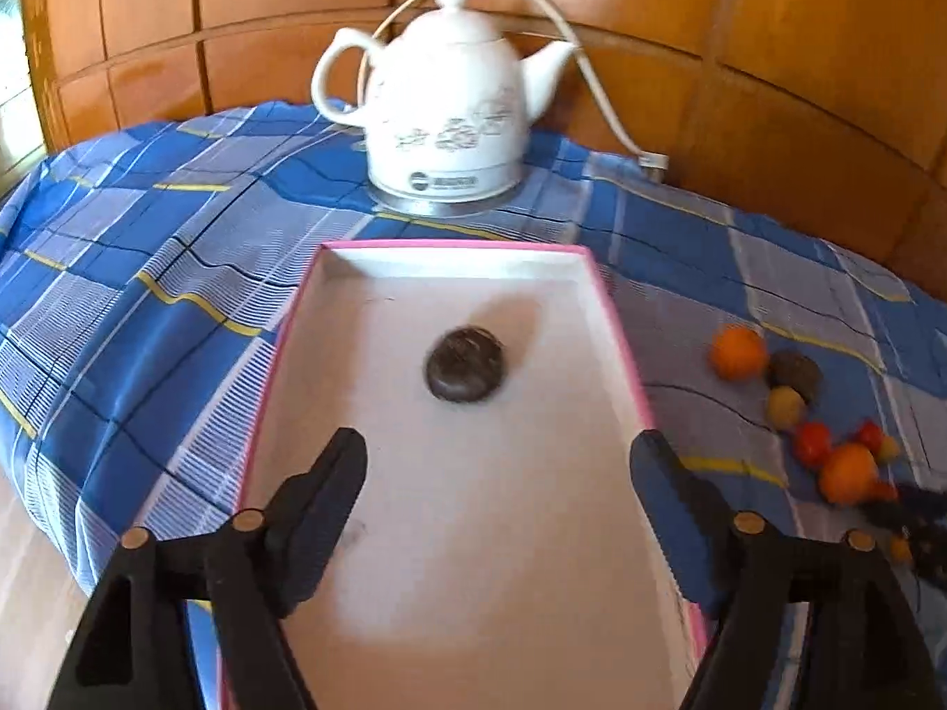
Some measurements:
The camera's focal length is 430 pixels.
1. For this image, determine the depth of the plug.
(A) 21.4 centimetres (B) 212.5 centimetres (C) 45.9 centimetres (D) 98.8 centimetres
(C) 45.9 centimetres
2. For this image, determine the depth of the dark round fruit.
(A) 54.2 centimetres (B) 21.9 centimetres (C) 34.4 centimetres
(B) 21.9 centimetres
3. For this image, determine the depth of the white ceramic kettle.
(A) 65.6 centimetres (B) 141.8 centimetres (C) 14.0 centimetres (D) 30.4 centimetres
(D) 30.4 centimetres
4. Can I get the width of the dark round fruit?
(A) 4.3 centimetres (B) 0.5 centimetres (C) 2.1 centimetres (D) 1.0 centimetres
(A) 4.3 centimetres
